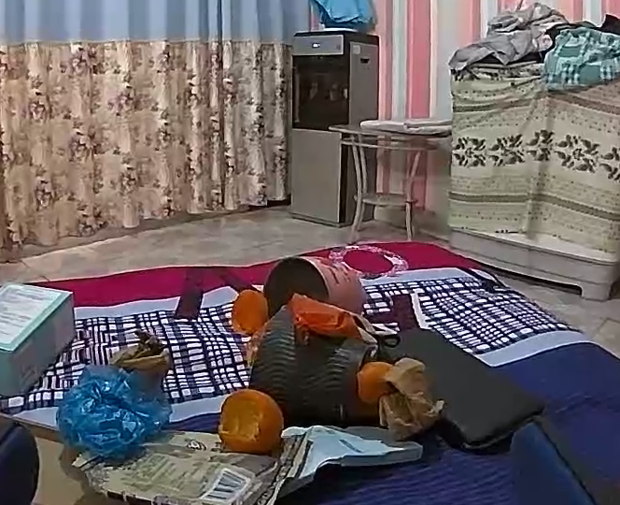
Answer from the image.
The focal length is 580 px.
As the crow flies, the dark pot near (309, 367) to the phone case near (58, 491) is 18.3 centimeters.
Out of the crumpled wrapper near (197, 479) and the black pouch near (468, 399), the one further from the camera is the black pouch.
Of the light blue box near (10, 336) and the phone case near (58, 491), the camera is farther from the light blue box.
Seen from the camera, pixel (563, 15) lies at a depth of 231.2 centimeters.
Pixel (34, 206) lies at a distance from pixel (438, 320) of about 229.8 centimeters.
